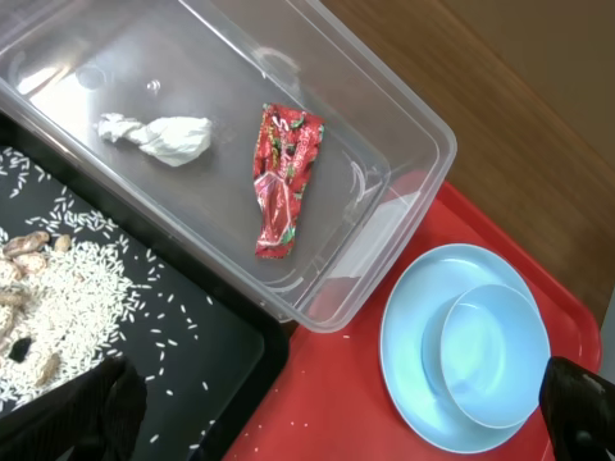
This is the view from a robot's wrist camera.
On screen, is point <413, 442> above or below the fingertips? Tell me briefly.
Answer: Point <413, 442> appears below the fingertips in the camera image.
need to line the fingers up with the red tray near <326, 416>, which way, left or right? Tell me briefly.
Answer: The red tray near <326, 416>? left.
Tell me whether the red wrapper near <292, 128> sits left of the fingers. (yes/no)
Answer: Yes.
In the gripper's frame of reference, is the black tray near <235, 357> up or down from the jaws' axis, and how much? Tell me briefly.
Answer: Move 15.5 cm down.
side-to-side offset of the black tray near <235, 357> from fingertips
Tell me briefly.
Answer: Probably 8.2 cm to the left.
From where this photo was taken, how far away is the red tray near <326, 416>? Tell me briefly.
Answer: The depth is 33.6 cm.
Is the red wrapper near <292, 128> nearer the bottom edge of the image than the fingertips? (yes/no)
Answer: No.
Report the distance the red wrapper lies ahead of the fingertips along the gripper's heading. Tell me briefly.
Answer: 29.5 cm more.
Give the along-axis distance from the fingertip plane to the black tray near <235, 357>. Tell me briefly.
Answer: Around 17.3 cm forward.
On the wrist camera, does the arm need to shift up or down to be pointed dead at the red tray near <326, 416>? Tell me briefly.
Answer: Shift down.
